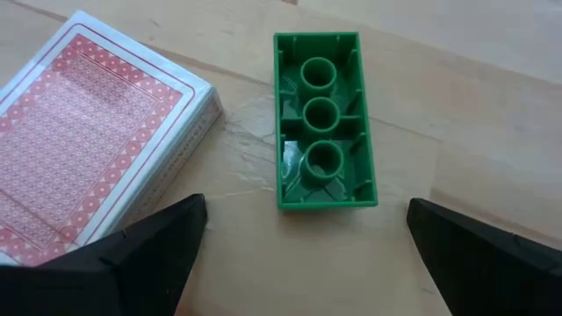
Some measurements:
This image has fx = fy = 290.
1. Which of the dark green brick seen at x=325, y=158 or the pink-backed card pack seen at x=97, y=158 could be slid right, as the camera sees it, without getting any closer to the other?
the dark green brick
2. From the camera's view, would pushing the dark green brick seen at x=325, y=158 on its right side make it slide toward the pink-backed card pack seen at x=97, y=158?
yes
